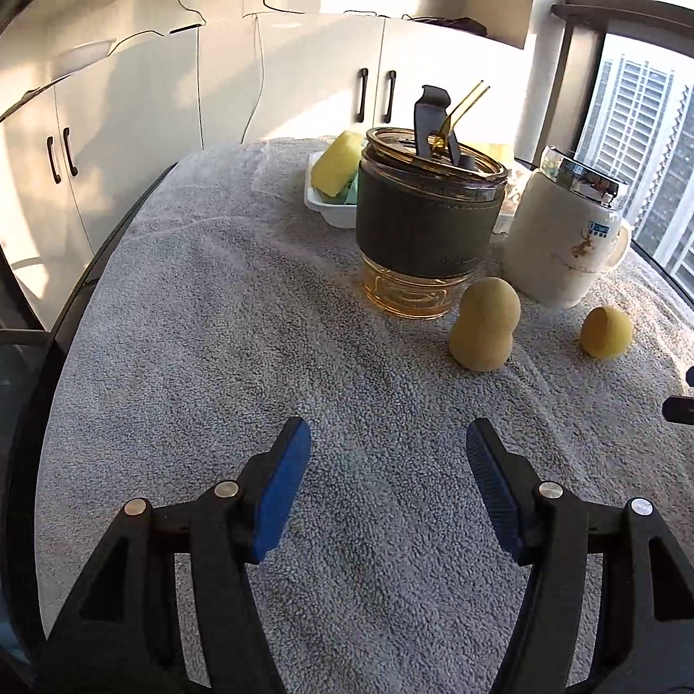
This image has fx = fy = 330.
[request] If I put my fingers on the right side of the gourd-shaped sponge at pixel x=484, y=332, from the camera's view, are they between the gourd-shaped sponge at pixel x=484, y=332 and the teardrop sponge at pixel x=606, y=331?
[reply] yes
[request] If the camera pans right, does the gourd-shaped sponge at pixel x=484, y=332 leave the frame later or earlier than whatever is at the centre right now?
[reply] later
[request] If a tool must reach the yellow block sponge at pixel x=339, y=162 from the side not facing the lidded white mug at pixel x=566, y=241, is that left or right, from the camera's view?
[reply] left
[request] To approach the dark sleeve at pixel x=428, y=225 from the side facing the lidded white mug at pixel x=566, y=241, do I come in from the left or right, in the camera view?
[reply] right
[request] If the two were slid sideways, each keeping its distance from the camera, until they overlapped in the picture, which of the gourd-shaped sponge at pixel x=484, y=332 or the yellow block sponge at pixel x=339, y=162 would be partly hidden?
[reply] the yellow block sponge
